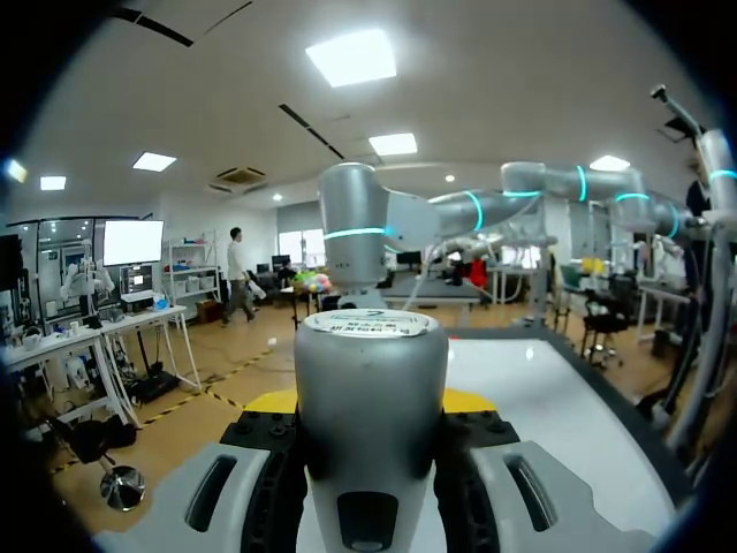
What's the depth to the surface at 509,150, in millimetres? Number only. 2856
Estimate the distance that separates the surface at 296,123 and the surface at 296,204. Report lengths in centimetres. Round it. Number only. 317
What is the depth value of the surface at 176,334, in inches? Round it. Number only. 112
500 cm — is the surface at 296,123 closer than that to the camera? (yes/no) yes
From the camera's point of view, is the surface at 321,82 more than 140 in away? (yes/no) no
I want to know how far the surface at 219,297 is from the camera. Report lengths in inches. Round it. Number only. 165
